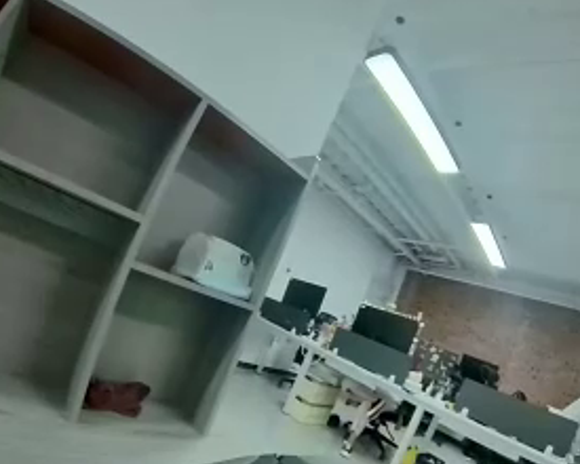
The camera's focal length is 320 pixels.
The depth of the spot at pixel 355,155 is 340 cm.
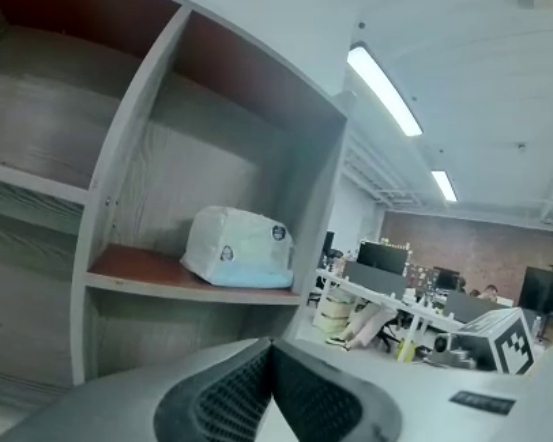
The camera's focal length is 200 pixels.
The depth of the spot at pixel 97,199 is 13 cm.
